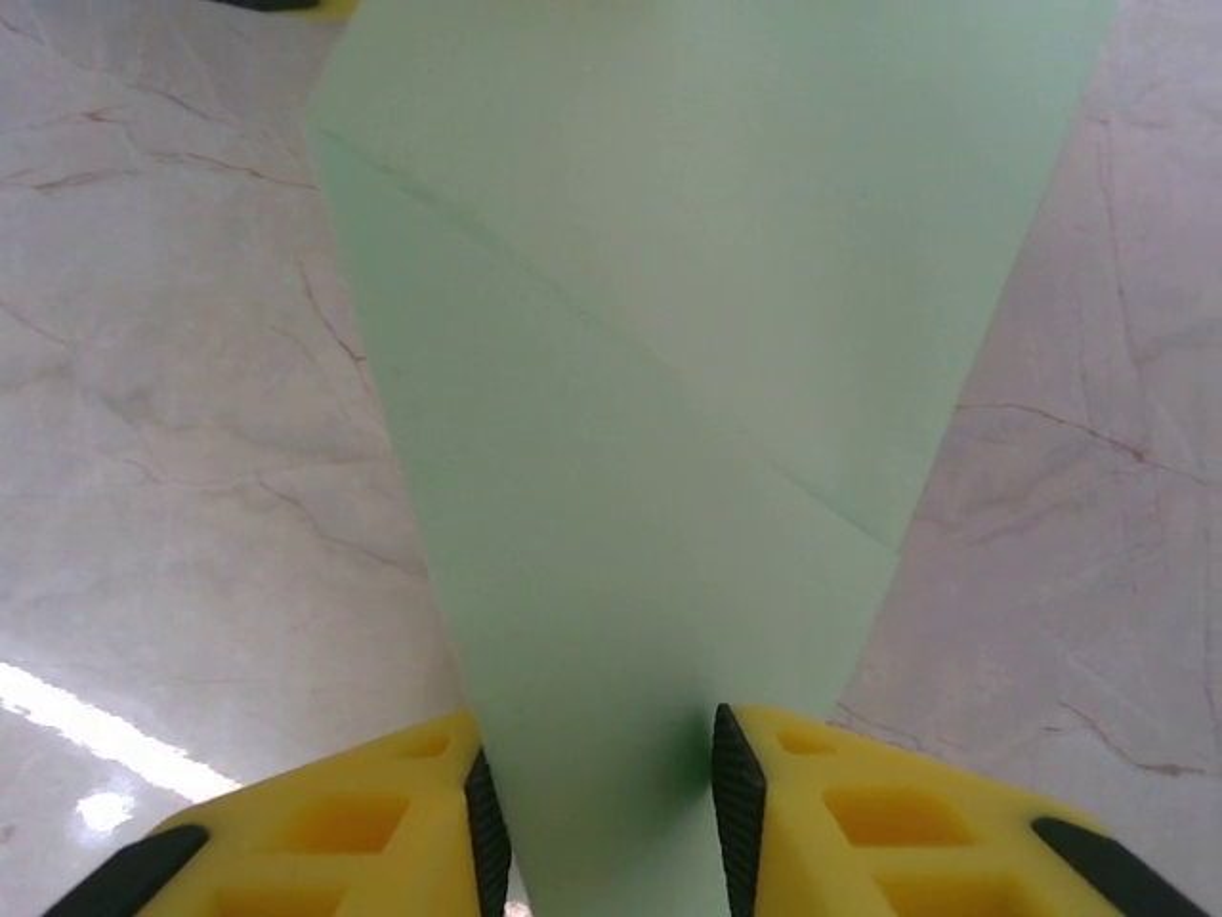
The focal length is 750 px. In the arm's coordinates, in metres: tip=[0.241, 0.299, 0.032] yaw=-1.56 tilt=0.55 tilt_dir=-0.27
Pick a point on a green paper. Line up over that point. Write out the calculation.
Green paper: at (680, 249)
Where the gripper would land: (600, 719)
Offset right in the image ~ 0.014 m
Offset up in the image ~ 0.069 m
Image right, in the arm's axes = (cos(yaw), sin(yaw)) = (cos(-1.56), sin(-1.56)) = (0.011, -1.000)
Image up, in the arm's axes = (-sin(yaw), cos(yaw)) = (1.000, 0.011)
Move = offset right * image right + offset up * image up = 0.014 * (0.011, -1.000) + 0.069 * (1.000, 0.011) = (0.069, -0.013) m
New position = tip + move = (0.241, 0.299) + (0.069, -0.013) = (0.310, 0.286) m
Length of the move = sqrt(0.069**2 + (-0.013)**2) = 0.070 m
Lined up to begin with (within 0.02 m)? 0.070 >= 0.02, so no
